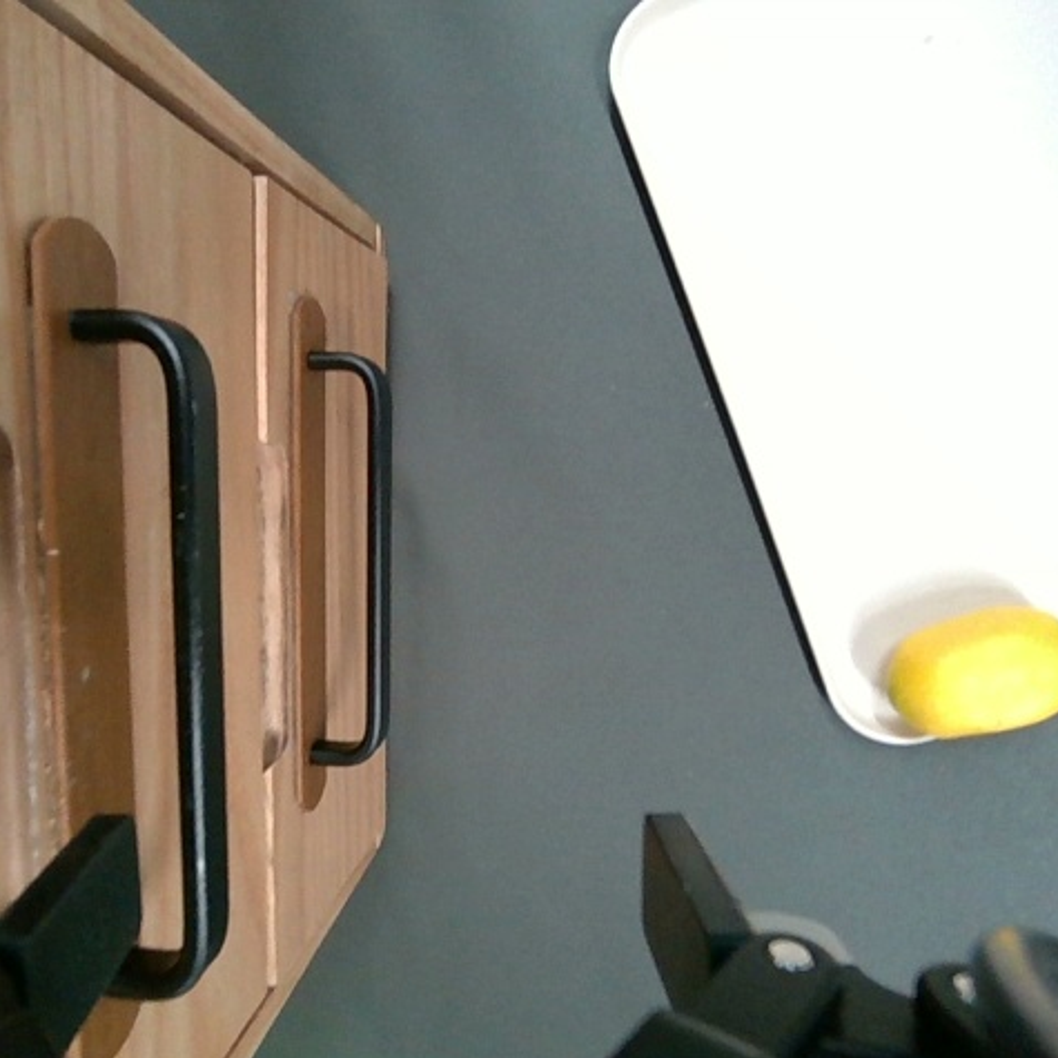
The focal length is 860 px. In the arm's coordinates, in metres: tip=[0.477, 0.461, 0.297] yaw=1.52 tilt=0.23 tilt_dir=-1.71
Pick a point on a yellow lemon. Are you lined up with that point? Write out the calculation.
Yellow lemon: at (992, 669)
Going straight down, the gripper lands at: (552, 570)
Gap right in the picture ≈ 0.198 m
Gap up in the picture ≈ -0.034 m
Picture right, in the arm's axes = (cos(yaw), sin(yaw)) = (cos(1.52), sin(1.52)) = (0.051, 0.999)
Picture up, in the arm's axes = (-sin(yaw), cos(yaw)) = (-0.999, 0.051)
Move = gap right · picture right + gap up · picture up = 0.198 · (0.051, 0.999) + (-0.034) · (-0.999, 0.051) = (0.044, 0.196) m
Goal = tip + move = (0.477, 0.461) + (0.044, 0.196) = (0.521, 0.657) m
Length of the move = √(0.044² + 0.196²) = 0.201 m
Lined up (within 0.02 m)? 0.201 ≥ 0.02, so no
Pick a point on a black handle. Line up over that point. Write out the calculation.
Black handle: at (154, 974)
Going straight down, the gripper lands at: (552, 570)
Gap right in the picture ≈ -0.072 m
Gap up in the picture ≈ -0.062 m
Picture right, in the arm's axes = (cos(yaw), sin(yaw)) = (cos(1.52), sin(1.52)) = (0.051, 0.999)
Picture up, in the arm's axes = (-sin(yaw), cos(yaw)) = (-0.999, 0.051)
Move = gap right · picture right + gap up · picture up = -0.072 · (0.051, 0.999) + (-0.062) · (-0.999, 0.051) = (0.058, -0.075) m
Goal = tip + move = (0.477, 0.461) + (0.058, -0.075) = (0.535, 0.386) m
Length of the move = √(0.058² + (-0.075)²) = 0.095 m
Lined up already (within 0.02 m)? 0.095 ≥ 0.02, so no
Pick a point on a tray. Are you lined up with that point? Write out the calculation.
Tray: at (887, 183)
Going straight down, the gripper lands at: (552, 570)
Gap right in the picture ≈ 0.158 m
Gap up in the picture ≈ 0.187 m
Picture right, in the arm's axes = (cos(yaw), sin(yaw)) = (cos(1.52), sin(1.52)) = (0.051, 0.999)
Picture up, in the arm's axes = (-sin(yaw), cos(yaw)) = (-0.999, 0.051)
Move = gap right · picture right + gap up · picture up = 0.158 · (0.051, 0.999) + 0.187 · (-0.999, 0.051) = (-0.179, 0.167) m
Goal = tip + move = (0.477, 0.461) + (-0.179, 0.167) = (0.298, 0.628) m
Length of the move = √((-0.179)² + 0.167²) = 0.245 m
Lined up (within 0.02 m)? 0.245 ≥ 0.02, so no
